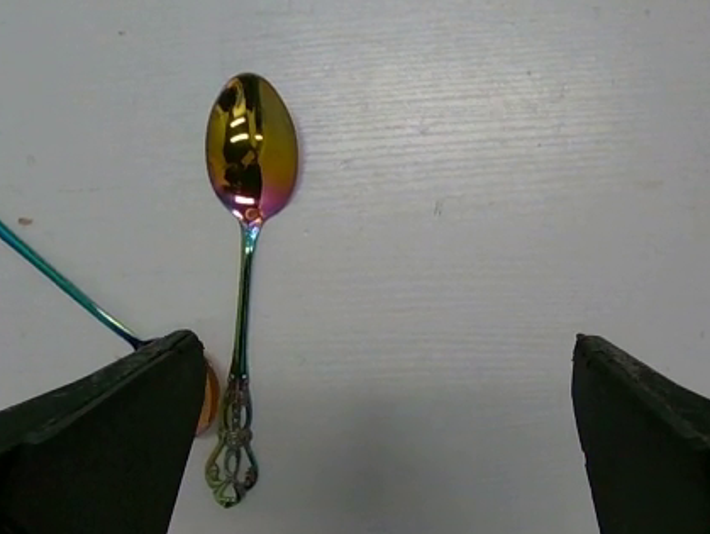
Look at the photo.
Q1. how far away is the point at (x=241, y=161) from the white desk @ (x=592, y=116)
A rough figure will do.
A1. 167 mm

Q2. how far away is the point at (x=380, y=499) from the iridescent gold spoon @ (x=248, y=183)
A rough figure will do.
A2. 165 mm

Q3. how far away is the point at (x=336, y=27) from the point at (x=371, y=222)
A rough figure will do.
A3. 94 mm

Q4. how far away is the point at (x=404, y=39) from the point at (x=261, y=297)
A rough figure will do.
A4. 141 mm

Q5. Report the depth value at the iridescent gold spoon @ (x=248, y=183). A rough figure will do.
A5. 306 mm

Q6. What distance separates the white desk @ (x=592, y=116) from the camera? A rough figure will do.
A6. 313 mm

